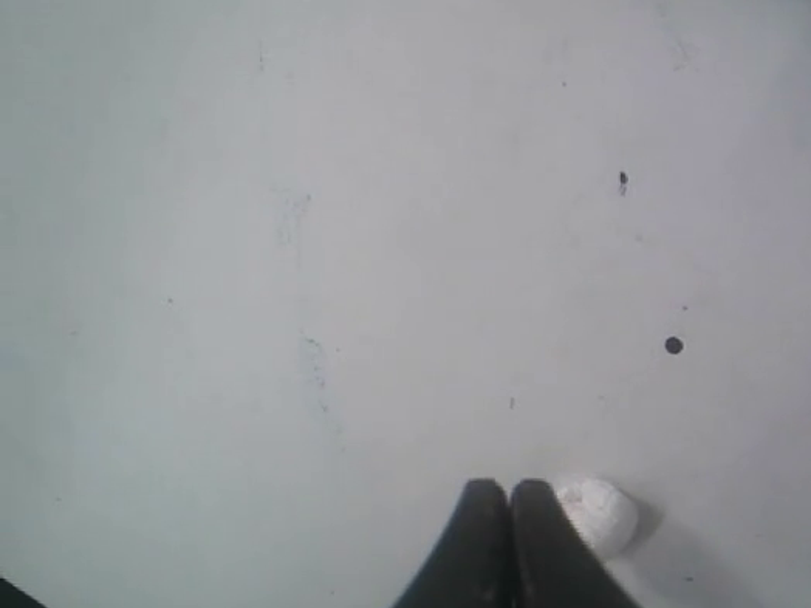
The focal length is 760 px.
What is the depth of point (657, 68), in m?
0.174
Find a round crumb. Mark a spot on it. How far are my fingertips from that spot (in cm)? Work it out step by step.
Where the fingertips would meet: pixel (503, 553), depth ≈ 12.0 cm
Round crumb: pixel (602, 515), depth ≈ 19.1 cm
Ahead = object depth - fingertip depth = 19.1 - 12.0 = 7.1 cm
Right of the fingertips ≈ 2.6 cm
Down from the fingertips ≈ 1.0 cm
Straight-line distance = √(ahead² + right² + down²) = √(7.1² + 2.6² + 1.0²) = 7.6 cm
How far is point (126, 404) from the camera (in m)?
0.235
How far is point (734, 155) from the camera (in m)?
0.174
